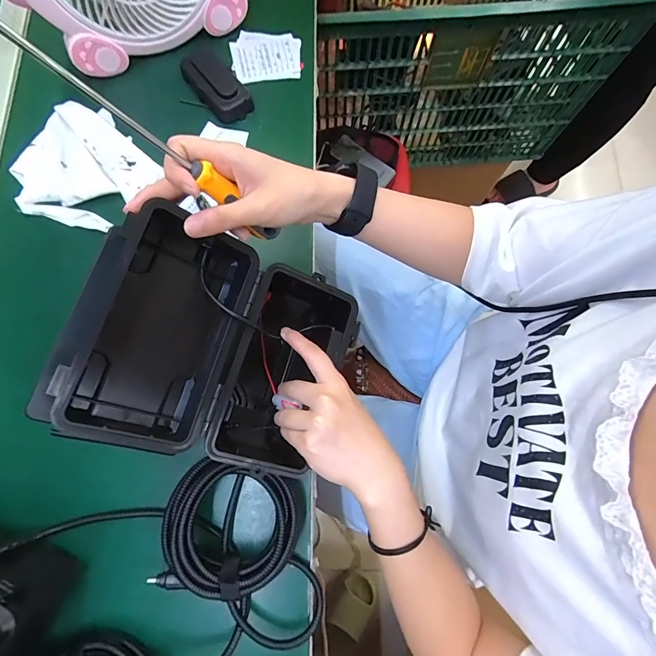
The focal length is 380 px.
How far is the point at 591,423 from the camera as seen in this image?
0.26 metres

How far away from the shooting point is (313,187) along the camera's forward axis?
305 millimetres

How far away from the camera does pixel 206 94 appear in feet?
1.59

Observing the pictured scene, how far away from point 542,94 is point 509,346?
648mm

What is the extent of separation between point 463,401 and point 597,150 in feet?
3.16

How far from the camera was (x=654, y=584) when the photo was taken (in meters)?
0.19

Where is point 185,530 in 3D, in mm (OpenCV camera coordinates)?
(-131, 186, 348)

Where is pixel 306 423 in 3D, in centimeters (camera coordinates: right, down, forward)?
(-1.8, 8.1, 32.0)

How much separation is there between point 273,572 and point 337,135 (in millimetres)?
713

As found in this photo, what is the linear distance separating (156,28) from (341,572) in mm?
1174

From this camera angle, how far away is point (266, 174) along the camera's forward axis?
0.954 feet

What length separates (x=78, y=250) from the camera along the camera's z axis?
448 millimetres

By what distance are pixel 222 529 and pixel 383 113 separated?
0.80 metres

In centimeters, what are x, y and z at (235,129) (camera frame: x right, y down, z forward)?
(-11.7, -25.2, 48.4)

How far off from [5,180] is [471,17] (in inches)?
27.51

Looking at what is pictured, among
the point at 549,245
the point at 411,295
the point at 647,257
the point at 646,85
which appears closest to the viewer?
the point at 647,257

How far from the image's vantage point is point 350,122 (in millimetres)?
808

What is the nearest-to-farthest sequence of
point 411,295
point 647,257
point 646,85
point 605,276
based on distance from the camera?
point 647,257 → point 605,276 → point 411,295 → point 646,85

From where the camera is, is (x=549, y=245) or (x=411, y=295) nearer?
(x=549, y=245)

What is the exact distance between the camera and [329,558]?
1.01 m

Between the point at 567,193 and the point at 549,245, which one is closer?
the point at 549,245

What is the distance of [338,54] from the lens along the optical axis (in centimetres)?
66.2

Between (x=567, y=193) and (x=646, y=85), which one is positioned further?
(x=567, y=193)
